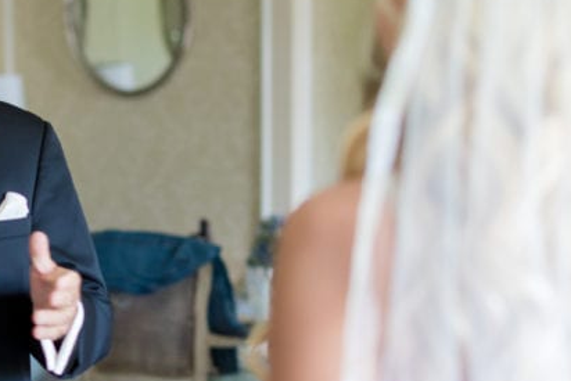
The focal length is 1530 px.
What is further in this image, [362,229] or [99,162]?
[99,162]

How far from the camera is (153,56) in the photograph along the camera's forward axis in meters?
8.80

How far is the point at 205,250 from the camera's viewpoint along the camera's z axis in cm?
562

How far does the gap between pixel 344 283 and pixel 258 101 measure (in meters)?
7.34

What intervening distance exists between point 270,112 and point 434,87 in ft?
23.9

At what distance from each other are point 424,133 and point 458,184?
0.06 metres

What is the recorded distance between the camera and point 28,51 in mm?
8960

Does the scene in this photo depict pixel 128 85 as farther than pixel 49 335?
Yes

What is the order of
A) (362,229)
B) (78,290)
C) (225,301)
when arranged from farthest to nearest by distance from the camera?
1. (225,301)
2. (78,290)
3. (362,229)

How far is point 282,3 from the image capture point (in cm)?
858

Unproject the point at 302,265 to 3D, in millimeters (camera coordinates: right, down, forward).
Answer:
(15, 66, 1355)

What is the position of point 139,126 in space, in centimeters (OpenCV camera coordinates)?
(-84, -37, 883)

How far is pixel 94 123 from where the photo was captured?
8892 mm

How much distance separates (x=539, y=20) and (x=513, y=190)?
0.15m

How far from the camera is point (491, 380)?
4.44 feet

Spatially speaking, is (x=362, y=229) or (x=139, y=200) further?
(x=139, y=200)

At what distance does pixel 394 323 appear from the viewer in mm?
1345

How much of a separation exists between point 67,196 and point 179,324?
3135mm

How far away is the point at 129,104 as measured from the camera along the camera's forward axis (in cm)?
883

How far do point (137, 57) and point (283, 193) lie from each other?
3.81 feet

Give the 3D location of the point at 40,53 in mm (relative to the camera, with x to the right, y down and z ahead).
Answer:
(-1432, -804, 8940)

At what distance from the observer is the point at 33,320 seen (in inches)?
90.6

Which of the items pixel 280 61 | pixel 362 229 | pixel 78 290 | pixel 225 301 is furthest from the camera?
pixel 280 61
